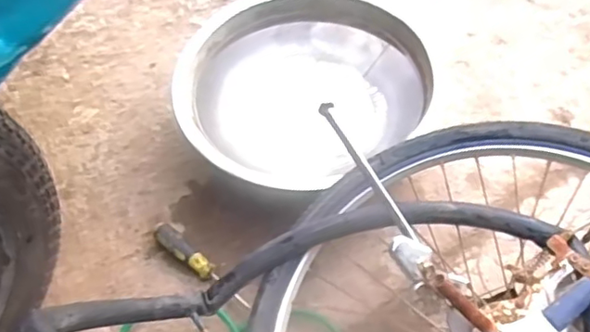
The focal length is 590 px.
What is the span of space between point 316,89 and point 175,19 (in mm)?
334

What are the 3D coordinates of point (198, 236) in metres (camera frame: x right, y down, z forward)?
(-0.132, 0.099, 0.823)

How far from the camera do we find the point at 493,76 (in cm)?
97.1

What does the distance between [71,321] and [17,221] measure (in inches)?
6.80

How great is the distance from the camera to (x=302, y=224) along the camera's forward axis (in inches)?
26.86

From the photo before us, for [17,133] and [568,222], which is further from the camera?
[568,222]

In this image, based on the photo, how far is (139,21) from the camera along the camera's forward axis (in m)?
1.099

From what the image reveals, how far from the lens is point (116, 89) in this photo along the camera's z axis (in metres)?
1.006

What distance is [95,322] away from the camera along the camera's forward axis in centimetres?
55.2

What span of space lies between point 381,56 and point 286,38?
0.151 meters

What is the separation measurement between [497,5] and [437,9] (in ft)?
0.374

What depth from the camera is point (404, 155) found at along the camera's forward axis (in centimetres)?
69.4

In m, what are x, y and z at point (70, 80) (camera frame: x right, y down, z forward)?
(-0.369, -0.139, 1.020)

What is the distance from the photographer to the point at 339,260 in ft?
2.566

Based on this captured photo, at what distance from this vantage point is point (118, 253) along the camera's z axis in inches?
32.03

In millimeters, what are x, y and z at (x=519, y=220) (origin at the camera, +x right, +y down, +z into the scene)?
(237, 57, 607)

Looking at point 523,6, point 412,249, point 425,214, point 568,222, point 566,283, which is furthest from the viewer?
point 523,6

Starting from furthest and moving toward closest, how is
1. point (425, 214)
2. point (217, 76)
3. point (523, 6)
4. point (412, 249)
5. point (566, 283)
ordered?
point (523, 6)
point (217, 76)
point (425, 214)
point (566, 283)
point (412, 249)

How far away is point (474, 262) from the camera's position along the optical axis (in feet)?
2.548

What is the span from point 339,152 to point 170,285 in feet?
0.973

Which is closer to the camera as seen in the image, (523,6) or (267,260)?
(267,260)

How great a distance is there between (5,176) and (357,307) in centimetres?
42.9

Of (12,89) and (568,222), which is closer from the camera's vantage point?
(568,222)
